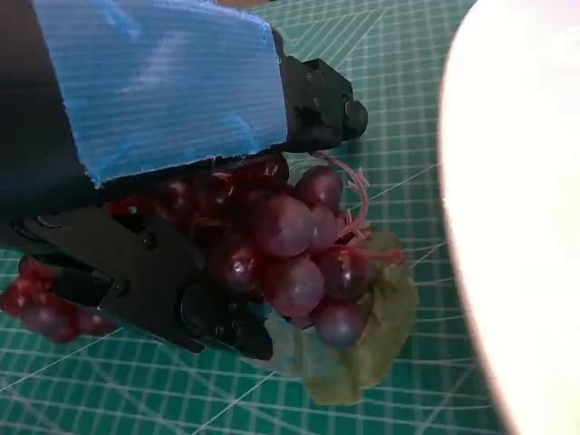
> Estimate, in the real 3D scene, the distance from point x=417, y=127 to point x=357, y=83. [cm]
Somewhere around 5.2 cm.
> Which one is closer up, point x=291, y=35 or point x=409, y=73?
Going with point x=409, y=73.
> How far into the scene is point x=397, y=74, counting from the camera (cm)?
Somewhere near 20.5 cm.
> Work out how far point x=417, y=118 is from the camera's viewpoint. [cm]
Its depth is about 18.3 cm.
